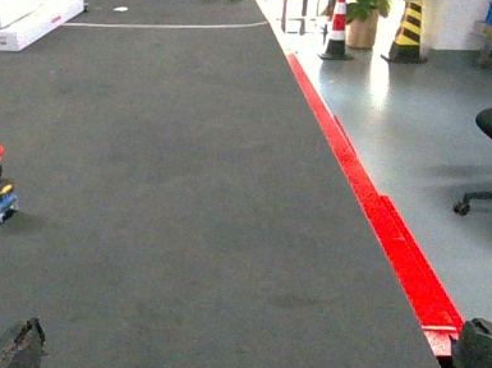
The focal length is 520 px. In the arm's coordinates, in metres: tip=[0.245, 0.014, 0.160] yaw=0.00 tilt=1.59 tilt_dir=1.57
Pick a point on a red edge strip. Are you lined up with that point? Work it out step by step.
Red edge strip: at (436, 312)
Going straight down, the gripper lands: below the image
Error right in the image ≈ 0.187 m
Error up in the image ≈ 0.266 m
Image right, in the arm's axes = (cos(yaw), sin(yaw)) = (cos(0.00), sin(0.00)) = (1.000, 0.000)
Image up, in the arm's axes = (-sin(yaw), cos(yaw)) = (0.000, 1.000)
Move = error right × image right + error up × image up = 0.187 × (1.000, 0.000) + 0.266 × (0.000, 1.000) = (0.187, 0.266) m
Target = tip + move = (0.245, 0.014) + (0.187, 0.266) = (0.432, 0.280) m
Distance to move = √(0.187² + 0.266²) = 0.325 m
Lined up (within 0.02 m)? 0.325 ≥ 0.02, so no
